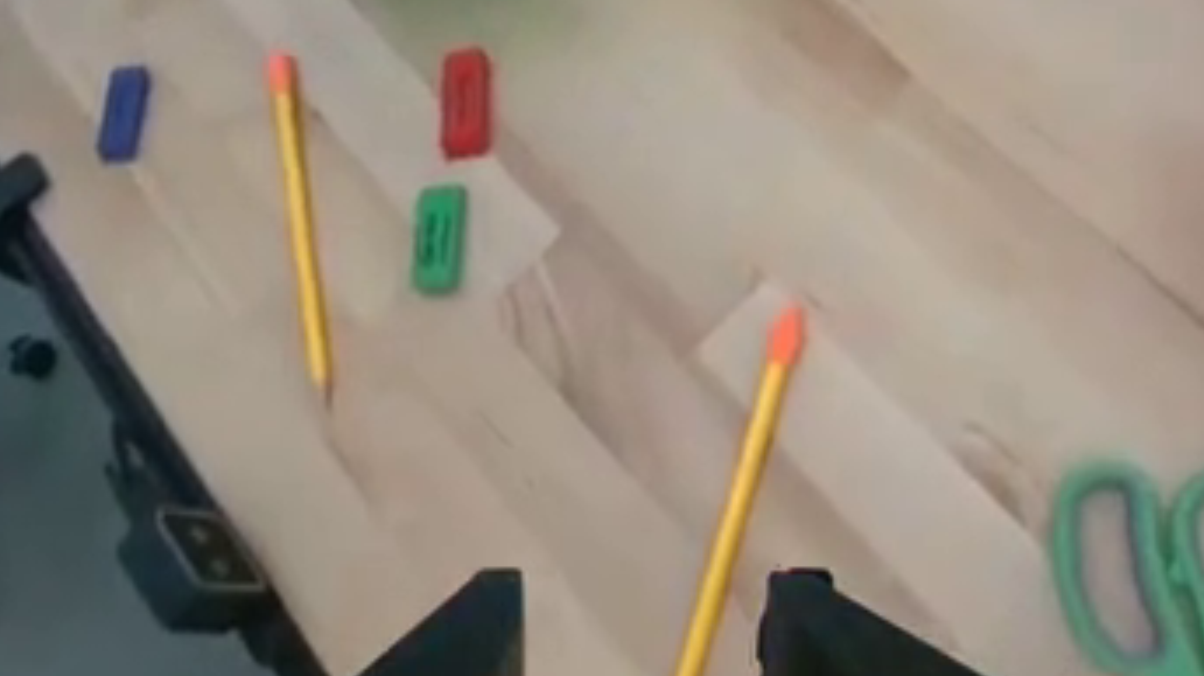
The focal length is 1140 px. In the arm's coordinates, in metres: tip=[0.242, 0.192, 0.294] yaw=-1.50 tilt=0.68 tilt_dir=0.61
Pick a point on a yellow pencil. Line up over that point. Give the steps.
Yellow pencil: at (785, 341)
Going straight down, the gripper lands at: (928, 655)
Error right in the picture ≈ -0.044 m
Error up in the picture ≈ 0.116 m
Picture right, in the arm's axes = (cos(yaw), sin(yaw)) = (cos(-1.50), sin(-1.50)) = (0.071, -0.997)
Picture up, in the arm's axes = (-sin(yaw), cos(yaw)) = (0.997, 0.071)
Move = error right × picture right + error up × picture up = -0.044 × (0.071, -0.997) + 0.116 × (0.997, 0.071) = (0.113, 0.052) m
Goal = tip + move = (0.242, 0.192) + (0.113, 0.052) = (0.355, 0.244) m
Distance to move = √(0.113² + 0.052²) = 0.124 m
Already lined up (within 0.02 m)? 0.124 ≥ 0.02, so no
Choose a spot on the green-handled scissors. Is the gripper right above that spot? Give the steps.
Green-handled scissors: at (1198, 670)
Going straight down, the gripper lands at: (928, 655)
Error right in the picture ≈ 0.082 m
Error up in the picture ≈ -0.006 m
Picture right, in the arm's axes = (cos(yaw), sin(yaw)) = (cos(-1.50), sin(-1.50)) = (0.071, -0.997)
Picture up, in the arm's axes = (-sin(yaw), cos(yaw)) = (0.997, 0.071)
Move = error right × picture right + error up × picture up = 0.082 × (0.071, -0.997) + (-0.006) × (0.997, 0.071) = (0.000, -0.082) m
Goal = tip + move = (0.242, 0.192) + (0.000, -0.082) = (0.242, 0.110) m
Distance to move = √(0.000² + (-0.082)²) = 0.082 m
Lined up (within 0.02 m)? 0.082 ≥ 0.02, so no
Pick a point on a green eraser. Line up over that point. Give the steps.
Green eraser: at (435, 271)
Going straight down, the gripper lands at: (928, 655)
Error right in the picture ≈ -0.191 m
Error up in the picture ≈ 0.162 m
Picture right, in the arm's axes = (cos(yaw), sin(yaw)) = (cos(-1.50), sin(-1.50)) = (0.071, -0.997)
Picture up, in the arm's axes = (-sin(yaw), cos(yaw)) = (0.997, 0.071)
Move = error right × picture right + error up × picture up = -0.191 × (0.071, -0.997) + 0.162 × (0.997, 0.071) = (0.148, 0.202) m
Goal = tip + move = (0.242, 0.192) + (0.148, 0.202) = (0.390, 0.394) m
Distance to move = √(0.148² + 0.202²) = 0.250 m
Already lined up (within 0.02 m)? 0.250 ≥ 0.02, so no
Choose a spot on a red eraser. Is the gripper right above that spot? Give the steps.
Red eraser: at (467, 75)
Going straight down, the gripper lands at: (928, 655)
Error right in the picture ≈ -0.180 m
Error up in the picture ≈ 0.253 m
Picture right, in the arm's axes = (cos(yaw), sin(yaw)) = (cos(-1.50), sin(-1.50)) = (0.071, -0.997)
Picture up, in the arm's axes = (-sin(yaw), cos(yaw)) = (0.997, 0.071)
Move = error right × picture right + error up × picture up = -0.180 × (0.071, -0.997) + 0.253 × (0.997, 0.071) = (0.239, 0.197) m
Goal = tip + move = (0.242, 0.192) + (0.239, 0.197) = (0.481, 0.389) m
Distance to move = √(0.239² + 0.197²) = 0.310 m
Lined up (within 0.02 m)? 0.310 ≥ 0.02, so no
